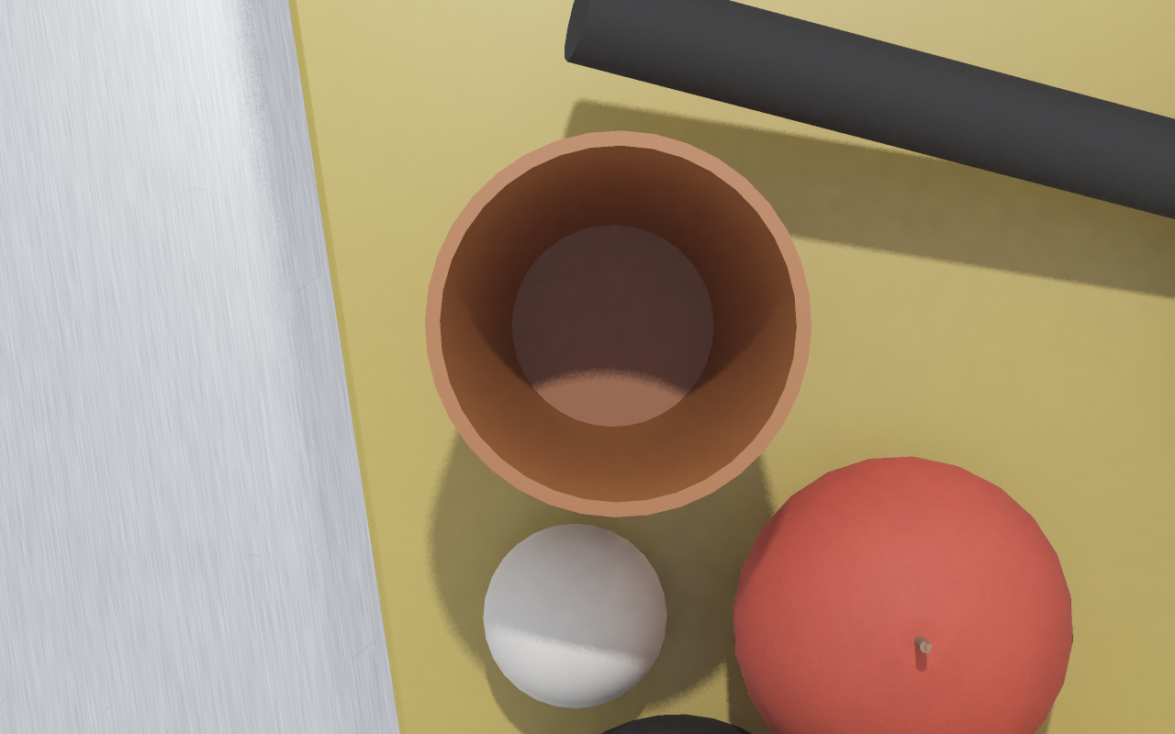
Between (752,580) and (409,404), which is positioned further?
(409,404)

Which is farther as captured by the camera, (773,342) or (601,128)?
(601,128)

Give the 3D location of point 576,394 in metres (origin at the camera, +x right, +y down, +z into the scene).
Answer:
(-0.003, 0.007, 0.678)

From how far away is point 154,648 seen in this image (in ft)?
4.309

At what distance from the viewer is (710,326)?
2.223 ft

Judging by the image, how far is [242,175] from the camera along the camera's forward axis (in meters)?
1.311

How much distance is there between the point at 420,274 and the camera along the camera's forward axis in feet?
2.236

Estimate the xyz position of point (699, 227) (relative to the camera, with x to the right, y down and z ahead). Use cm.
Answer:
(2.5, -3.1, 63.4)

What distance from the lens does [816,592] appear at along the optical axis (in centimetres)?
61.8

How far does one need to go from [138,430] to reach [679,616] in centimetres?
67.1

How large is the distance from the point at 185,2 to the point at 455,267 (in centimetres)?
76.6

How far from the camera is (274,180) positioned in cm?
131.1

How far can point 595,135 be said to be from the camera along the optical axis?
568 millimetres

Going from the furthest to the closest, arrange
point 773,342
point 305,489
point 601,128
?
point 305,489, point 601,128, point 773,342

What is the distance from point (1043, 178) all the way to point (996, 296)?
5.6cm

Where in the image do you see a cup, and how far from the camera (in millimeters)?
(618, 324), 678 millimeters

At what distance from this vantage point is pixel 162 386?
1312 mm

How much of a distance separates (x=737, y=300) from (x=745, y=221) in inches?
2.19
